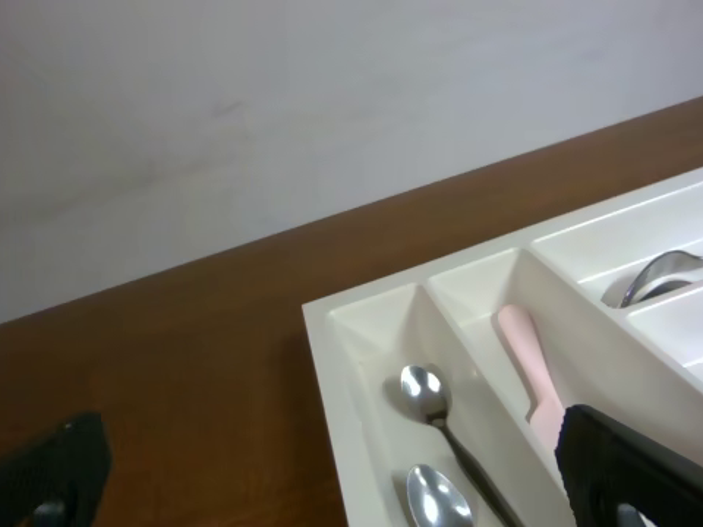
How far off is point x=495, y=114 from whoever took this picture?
~60.2 centimeters
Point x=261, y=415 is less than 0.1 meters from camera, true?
no
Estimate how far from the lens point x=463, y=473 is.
~26.8 centimeters
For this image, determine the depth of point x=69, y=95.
~51.2 centimeters
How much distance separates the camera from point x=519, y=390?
~30.9 centimeters
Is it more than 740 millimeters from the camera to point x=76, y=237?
no
